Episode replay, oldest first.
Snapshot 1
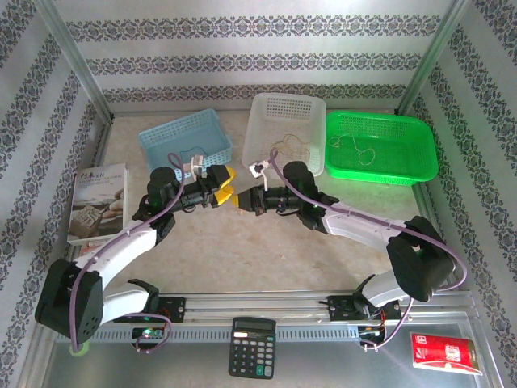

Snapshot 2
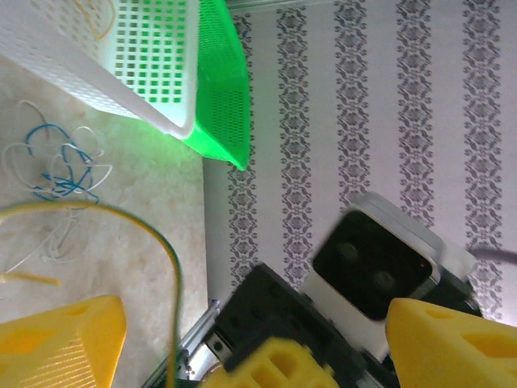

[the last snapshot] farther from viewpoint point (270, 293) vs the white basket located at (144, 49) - The white basket located at (144, 49).
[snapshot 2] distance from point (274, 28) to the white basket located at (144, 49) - 18.8 inches.
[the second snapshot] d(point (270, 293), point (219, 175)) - 25.5 inches.
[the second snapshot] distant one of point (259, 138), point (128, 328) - Point (259, 138).
